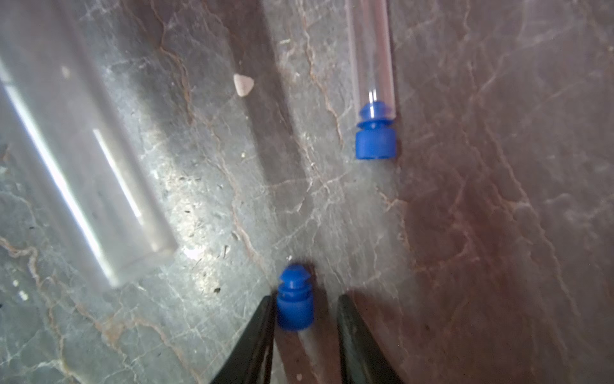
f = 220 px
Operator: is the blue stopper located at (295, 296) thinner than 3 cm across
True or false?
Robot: True
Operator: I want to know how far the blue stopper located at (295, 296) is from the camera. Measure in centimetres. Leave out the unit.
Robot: 8.9
